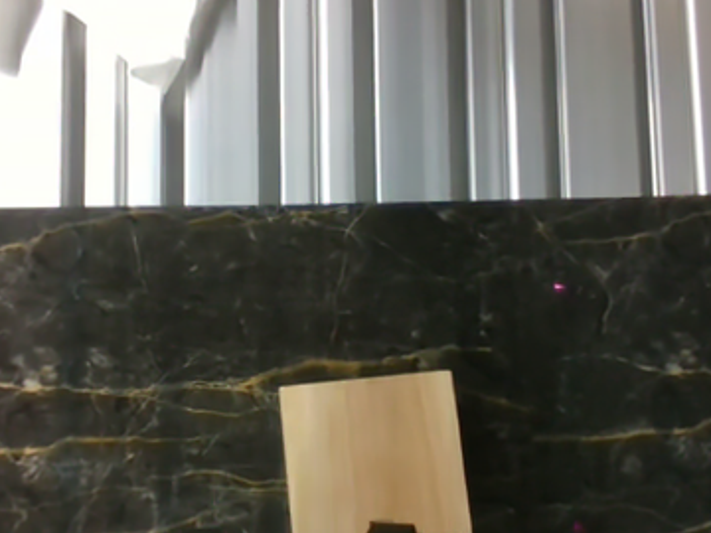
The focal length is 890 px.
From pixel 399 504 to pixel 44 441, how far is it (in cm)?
14.4

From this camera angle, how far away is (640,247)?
380mm

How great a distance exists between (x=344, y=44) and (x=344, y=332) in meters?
0.123

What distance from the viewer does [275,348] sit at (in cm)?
35.8

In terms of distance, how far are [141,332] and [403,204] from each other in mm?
120

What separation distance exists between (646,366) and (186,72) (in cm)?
22.6

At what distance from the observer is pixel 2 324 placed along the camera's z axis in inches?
13.68

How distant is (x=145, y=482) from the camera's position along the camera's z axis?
34.4 centimetres

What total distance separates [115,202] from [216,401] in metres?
0.091

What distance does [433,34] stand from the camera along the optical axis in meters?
0.386

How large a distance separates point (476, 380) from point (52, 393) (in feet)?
0.558

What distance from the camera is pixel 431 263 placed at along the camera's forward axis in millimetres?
370

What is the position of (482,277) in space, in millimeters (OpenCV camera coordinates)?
(53, 5, 371)

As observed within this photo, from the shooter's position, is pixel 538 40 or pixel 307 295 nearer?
pixel 307 295

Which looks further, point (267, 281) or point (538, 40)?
point (538, 40)

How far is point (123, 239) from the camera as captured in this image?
358 mm

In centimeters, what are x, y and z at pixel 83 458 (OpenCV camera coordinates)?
(-10.6, 7.5, 34.3)

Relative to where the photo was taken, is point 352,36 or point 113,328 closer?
point 113,328

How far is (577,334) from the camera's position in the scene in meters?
0.372

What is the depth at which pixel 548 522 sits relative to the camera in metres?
0.359

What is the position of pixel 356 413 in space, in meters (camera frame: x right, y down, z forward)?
(0.000, 0.050, 0.301)
